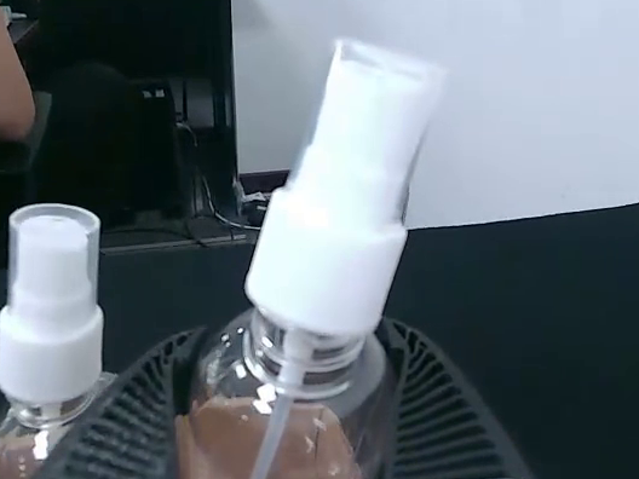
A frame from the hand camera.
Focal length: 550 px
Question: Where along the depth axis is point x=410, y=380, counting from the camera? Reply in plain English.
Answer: As far as I can tell, point x=410, y=380 is 11.1 centimetres from the camera.

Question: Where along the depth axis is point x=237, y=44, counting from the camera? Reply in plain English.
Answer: As far as I can tell, point x=237, y=44 is 145.3 centimetres from the camera.

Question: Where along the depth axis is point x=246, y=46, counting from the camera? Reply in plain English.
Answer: As far as I can tell, point x=246, y=46 is 145.4 centimetres from the camera.

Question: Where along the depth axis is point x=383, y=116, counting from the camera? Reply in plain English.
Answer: As far as I can tell, point x=383, y=116 is 9.0 centimetres from the camera.

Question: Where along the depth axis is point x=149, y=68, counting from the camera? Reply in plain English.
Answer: As far as I can tell, point x=149, y=68 is 151.0 centimetres from the camera.

